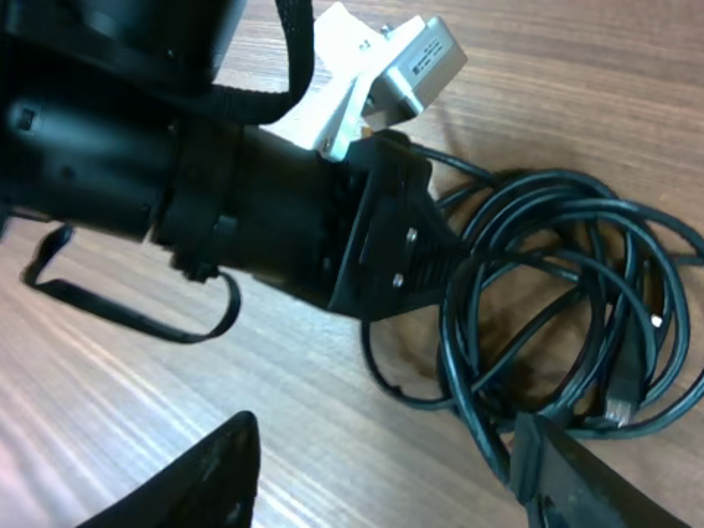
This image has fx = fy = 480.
Estimate the camera's range to pixel x=279, y=150. [centimetres] Answer: About 17.5cm
Report the depth value at pixel x=634, y=500. [centimetres] Answer: About 5.8cm
How big is the depth gap between pixel x=329, y=148 and pixel x=145, y=209? [centimetres] Answer: About 3.4cm
Which would the camera see as farther away: pixel x=326, y=226 or pixel x=656, y=376? Answer: Pixel x=656, y=376
What's the range from the camera to pixel x=374, y=231? [centimetres] Answer: About 16.9cm
Taking depth into account, what's the distance between pixel x=326, y=226 and pixel x=634, y=500? [centimetres] Answer: About 13.5cm
what's the real distance pixel x=374, y=231 to pixel x=279, y=150
[centimetres] Answer: About 4.5cm
